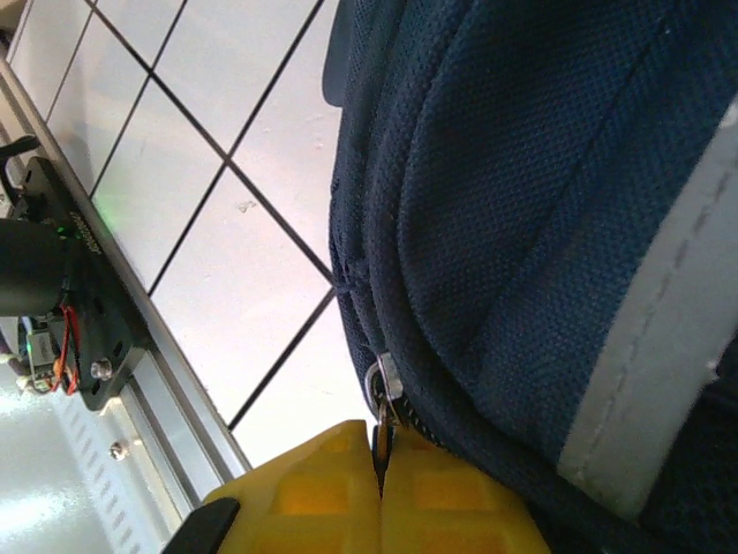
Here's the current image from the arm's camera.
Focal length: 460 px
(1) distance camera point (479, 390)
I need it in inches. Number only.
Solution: 3.1
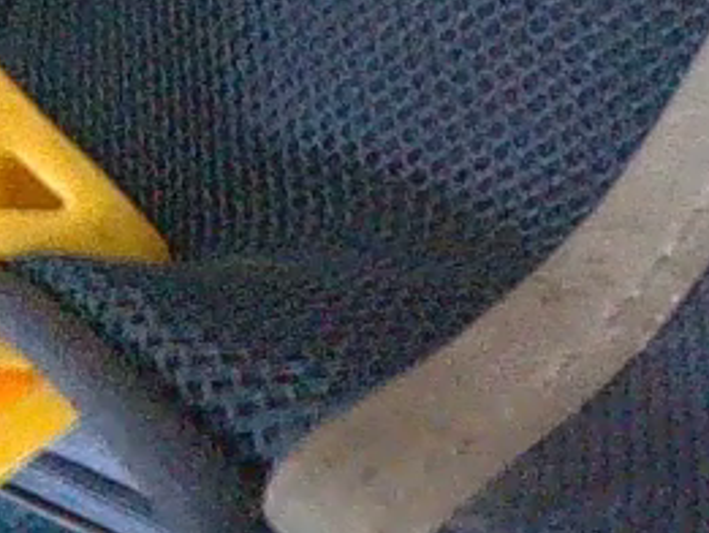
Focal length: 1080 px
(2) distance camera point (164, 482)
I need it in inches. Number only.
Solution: 2.6
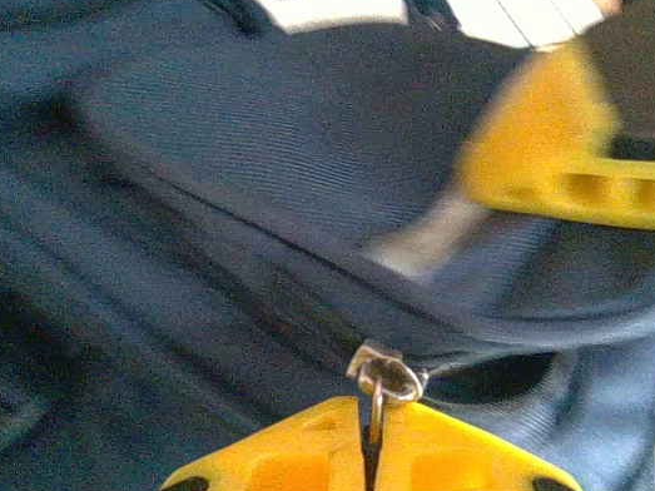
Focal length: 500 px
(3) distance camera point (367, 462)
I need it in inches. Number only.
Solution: 2.7
